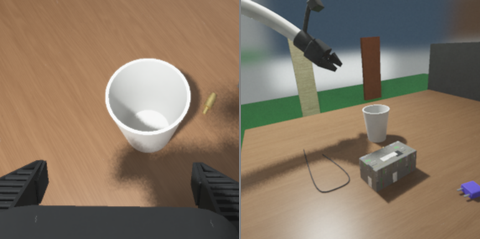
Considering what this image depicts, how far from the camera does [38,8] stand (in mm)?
545

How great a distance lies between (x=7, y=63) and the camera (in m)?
0.51

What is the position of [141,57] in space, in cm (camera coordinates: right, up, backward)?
(3.4, 9.7, -49.0)

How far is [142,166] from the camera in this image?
0.43 metres

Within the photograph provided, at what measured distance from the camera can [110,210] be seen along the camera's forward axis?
0.341ft

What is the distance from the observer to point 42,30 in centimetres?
52.6

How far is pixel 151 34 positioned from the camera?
0.51 m

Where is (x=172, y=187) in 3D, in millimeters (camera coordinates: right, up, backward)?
(68, -86, -413)

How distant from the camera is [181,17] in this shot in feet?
1.68

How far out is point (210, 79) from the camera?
46.6 centimetres

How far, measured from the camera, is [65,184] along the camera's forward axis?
1.403 ft
